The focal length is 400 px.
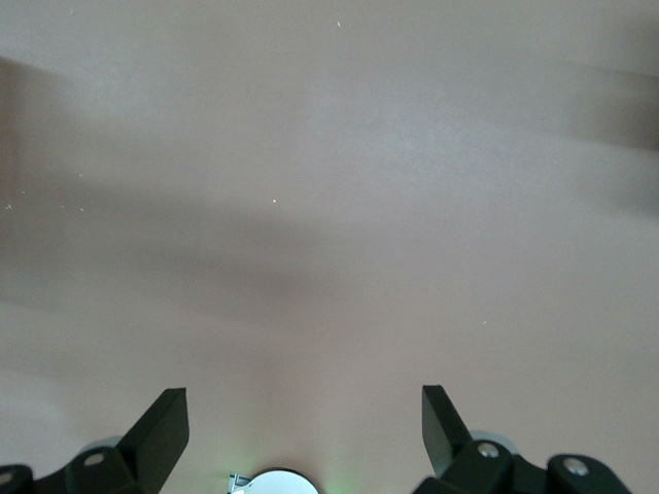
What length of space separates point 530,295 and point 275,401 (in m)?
0.46

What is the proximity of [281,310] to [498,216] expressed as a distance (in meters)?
0.37

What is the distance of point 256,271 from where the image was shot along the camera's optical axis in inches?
25.33

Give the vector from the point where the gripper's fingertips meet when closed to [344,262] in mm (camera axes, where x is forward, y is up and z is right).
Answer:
(470, 37, 30)

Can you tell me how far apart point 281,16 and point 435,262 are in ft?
1.42

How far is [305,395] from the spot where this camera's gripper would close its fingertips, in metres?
0.55

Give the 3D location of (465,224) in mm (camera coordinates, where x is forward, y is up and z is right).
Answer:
(614, 37, 206)

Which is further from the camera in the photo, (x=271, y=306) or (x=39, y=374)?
(x=39, y=374)

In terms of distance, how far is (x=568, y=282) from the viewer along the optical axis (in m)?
0.62

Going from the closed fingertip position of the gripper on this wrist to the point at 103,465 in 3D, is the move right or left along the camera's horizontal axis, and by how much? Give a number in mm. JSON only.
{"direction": "left", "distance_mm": 47}

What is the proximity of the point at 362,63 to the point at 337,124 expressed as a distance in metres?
0.09

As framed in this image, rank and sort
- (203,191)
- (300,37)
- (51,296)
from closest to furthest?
1. (300,37)
2. (203,191)
3. (51,296)

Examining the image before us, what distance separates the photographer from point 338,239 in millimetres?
627

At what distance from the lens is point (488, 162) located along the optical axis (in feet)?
1.95

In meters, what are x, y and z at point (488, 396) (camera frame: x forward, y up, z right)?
(0.663, -0.248, 0.262)

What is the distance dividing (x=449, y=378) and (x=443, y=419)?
0.58 m

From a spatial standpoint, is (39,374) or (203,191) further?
(39,374)

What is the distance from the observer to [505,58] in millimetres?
567

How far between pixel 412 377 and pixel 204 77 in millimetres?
576

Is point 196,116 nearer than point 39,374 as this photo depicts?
Yes

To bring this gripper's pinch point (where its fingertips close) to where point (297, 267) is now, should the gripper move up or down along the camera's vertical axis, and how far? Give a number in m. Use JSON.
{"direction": "up", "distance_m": 0.030}

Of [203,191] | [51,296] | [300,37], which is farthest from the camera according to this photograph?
[51,296]

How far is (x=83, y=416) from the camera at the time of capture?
71.0 cm

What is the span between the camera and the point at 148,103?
1.979ft

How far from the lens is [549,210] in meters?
0.60

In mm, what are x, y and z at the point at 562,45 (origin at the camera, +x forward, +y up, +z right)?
(560, 288, 328)

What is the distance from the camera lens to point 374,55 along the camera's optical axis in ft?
1.89
